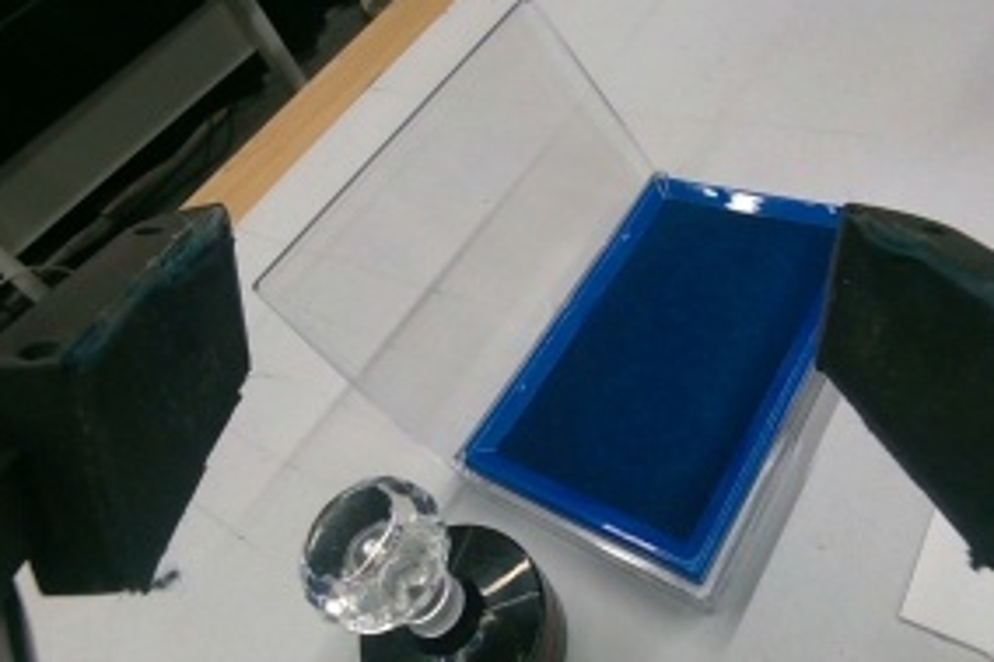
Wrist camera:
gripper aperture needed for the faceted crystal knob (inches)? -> 1.2 inches
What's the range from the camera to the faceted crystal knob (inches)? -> 6.2 inches
